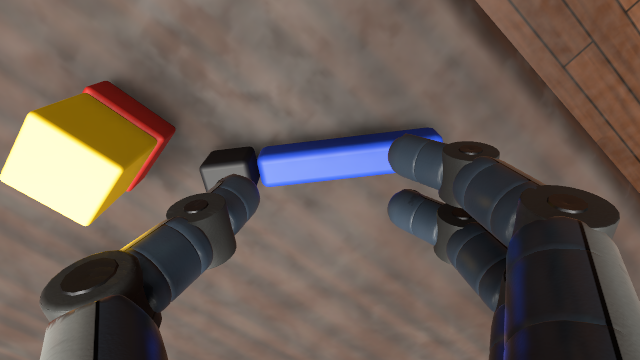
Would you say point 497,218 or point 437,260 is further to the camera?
point 437,260

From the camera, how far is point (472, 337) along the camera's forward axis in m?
0.354

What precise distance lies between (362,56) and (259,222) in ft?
0.517

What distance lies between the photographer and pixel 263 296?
1.068 feet

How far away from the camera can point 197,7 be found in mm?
210

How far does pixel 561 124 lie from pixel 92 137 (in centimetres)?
31.5

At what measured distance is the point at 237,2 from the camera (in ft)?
0.685

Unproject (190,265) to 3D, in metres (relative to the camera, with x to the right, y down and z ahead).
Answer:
(-0.036, 0.024, 0.092)

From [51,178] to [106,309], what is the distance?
15.9cm

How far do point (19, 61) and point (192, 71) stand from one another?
4.58 inches

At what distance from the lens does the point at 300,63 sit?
8.89 inches

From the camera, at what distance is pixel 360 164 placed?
9.13 inches

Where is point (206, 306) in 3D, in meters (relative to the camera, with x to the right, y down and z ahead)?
(-0.114, 0.127, 0.332)

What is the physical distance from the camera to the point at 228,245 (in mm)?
108

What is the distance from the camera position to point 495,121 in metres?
0.245

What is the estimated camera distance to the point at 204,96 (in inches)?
9.28

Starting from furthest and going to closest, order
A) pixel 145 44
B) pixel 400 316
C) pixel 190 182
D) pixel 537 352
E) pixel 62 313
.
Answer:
pixel 400 316 > pixel 190 182 > pixel 145 44 > pixel 62 313 > pixel 537 352

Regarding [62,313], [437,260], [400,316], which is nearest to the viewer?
[62,313]

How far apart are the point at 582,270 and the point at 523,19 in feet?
4.656

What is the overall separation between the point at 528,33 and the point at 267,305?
1.334 metres

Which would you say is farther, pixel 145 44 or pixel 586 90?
pixel 586 90

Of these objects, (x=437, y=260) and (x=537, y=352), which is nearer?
(x=537, y=352)

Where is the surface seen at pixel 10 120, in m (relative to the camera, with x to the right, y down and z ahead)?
(-0.228, -0.044, 0.243)
